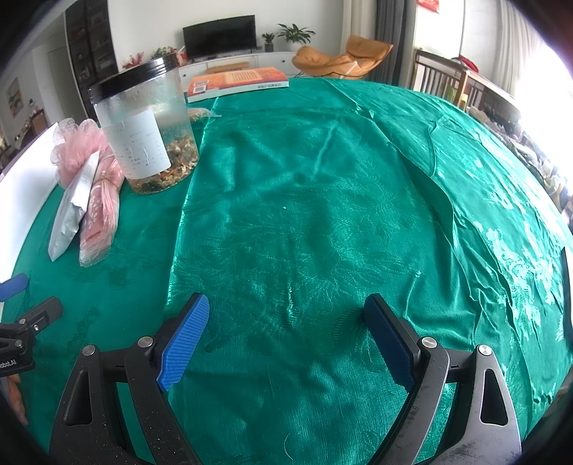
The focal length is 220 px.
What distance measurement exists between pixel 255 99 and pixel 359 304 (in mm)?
339

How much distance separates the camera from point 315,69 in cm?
138.7

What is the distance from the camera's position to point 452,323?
95mm

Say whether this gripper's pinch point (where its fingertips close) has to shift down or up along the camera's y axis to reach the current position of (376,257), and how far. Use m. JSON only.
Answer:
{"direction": "up", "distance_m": 0.023}

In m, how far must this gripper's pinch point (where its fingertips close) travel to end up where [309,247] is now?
0.033

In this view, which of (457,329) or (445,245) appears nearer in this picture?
(457,329)

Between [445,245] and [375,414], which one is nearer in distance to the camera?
[375,414]

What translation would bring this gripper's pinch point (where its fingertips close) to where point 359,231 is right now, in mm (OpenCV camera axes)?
(48, -40, 11)

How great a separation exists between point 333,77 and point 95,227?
1.822 m

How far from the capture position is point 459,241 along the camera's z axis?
5.16 inches

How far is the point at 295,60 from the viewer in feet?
4.841

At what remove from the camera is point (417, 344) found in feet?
0.213

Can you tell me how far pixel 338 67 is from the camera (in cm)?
127.3

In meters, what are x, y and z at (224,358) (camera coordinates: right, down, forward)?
(-0.029, 0.060, 0.093)

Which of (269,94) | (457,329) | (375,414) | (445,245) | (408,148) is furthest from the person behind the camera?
(269,94)

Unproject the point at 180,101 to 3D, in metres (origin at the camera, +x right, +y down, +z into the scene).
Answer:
(-0.085, -0.110, 0.142)

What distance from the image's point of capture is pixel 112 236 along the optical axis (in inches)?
5.38

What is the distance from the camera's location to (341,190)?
164 mm

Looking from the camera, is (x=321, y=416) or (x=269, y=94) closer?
(x=321, y=416)

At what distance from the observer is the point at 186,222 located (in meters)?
0.147

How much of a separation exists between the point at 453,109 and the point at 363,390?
672mm

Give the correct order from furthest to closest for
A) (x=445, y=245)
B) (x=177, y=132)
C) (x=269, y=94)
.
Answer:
(x=269, y=94), (x=177, y=132), (x=445, y=245)

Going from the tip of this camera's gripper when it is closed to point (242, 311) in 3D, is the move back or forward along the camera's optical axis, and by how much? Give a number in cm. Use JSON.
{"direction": "back", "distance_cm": 2.0}

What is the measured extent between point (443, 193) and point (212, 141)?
23.5 centimetres

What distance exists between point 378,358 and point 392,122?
301 mm

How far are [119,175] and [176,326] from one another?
18.2 cm

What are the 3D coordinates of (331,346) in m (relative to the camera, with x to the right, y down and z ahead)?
(0.023, 0.054, 0.096)
